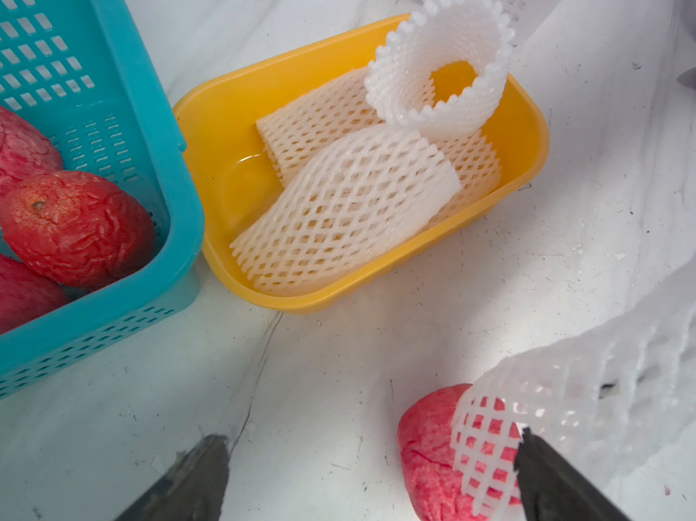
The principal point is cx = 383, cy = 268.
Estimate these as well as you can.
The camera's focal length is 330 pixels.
camera frame (x right, y forward, z up): where is the red apple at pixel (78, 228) relative to the fingertip point, in cm?
=> (-16.7, 8.8, 7.1)
